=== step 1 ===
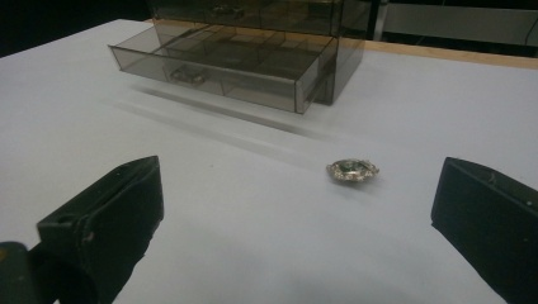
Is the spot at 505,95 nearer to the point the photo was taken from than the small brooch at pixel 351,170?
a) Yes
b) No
b
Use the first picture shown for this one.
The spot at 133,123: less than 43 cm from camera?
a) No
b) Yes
b
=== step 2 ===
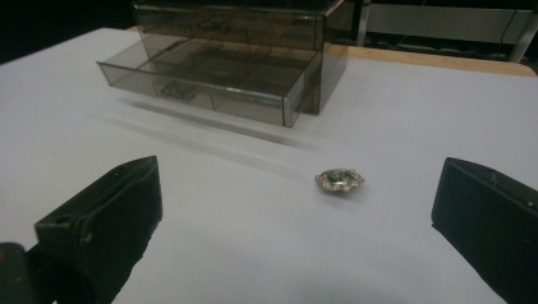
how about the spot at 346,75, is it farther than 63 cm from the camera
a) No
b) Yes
a
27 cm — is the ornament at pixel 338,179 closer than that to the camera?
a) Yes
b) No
a
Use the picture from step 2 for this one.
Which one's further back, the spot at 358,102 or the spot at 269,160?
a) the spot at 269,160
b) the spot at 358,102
b
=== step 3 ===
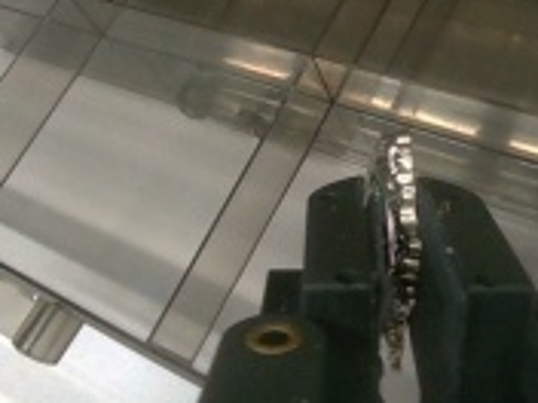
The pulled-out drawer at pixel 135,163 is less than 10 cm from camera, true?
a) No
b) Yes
a
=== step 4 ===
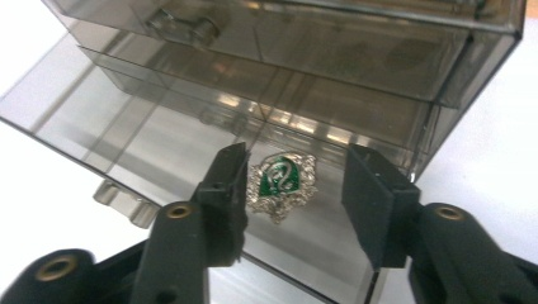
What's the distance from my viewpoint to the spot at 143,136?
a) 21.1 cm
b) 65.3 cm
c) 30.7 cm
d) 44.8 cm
a
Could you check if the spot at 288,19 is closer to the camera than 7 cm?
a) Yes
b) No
b
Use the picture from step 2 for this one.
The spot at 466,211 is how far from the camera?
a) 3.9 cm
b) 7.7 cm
b
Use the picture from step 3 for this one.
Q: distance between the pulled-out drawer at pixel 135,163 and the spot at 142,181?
0.8 cm
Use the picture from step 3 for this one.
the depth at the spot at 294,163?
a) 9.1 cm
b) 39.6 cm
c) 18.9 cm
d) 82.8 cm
c
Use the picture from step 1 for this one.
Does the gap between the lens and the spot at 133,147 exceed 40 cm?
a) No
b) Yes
a
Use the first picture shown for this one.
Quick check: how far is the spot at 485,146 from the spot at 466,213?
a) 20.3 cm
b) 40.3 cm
a
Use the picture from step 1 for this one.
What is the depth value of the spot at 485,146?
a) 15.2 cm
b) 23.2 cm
b
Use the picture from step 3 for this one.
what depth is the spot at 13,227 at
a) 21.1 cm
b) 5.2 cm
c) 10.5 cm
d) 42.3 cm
a
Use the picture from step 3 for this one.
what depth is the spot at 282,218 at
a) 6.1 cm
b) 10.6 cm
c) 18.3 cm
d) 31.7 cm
c
